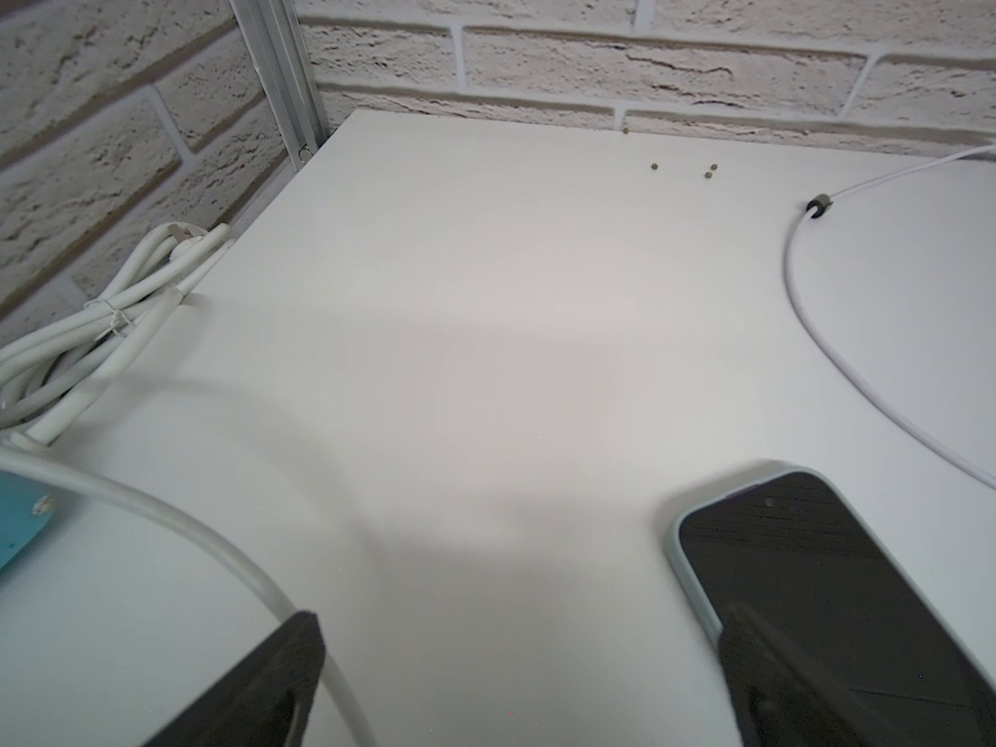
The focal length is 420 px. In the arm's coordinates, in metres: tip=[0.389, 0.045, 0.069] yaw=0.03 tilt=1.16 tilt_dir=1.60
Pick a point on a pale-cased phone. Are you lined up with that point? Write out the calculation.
Pale-cased phone: pixel (843, 594)
Spot straight below the gripper: (524, 668)
Error right in the image ≈ 0.114 m
Error up in the image ≈ 0.020 m
Image right, in the arm's axes = (cos(yaw), sin(yaw)) = (cos(0.03), sin(0.03)) = (1.000, 0.030)
Image up, in the arm's axes = (-sin(yaw), cos(yaw)) = (-0.030, 1.000)
Move = error right * image right + error up * image up = 0.114 * (1.000, 0.030) + 0.020 * (-0.030, 1.000) = (0.113, 0.023) m
New position = tip + move = (0.389, 0.045) + (0.113, 0.023) = (0.502, 0.068) m
Length of the move = sqrt(0.113^2 + 0.023^2) = 0.115 m
Lined up (within 0.02 m)? 0.115 >= 0.02, so no
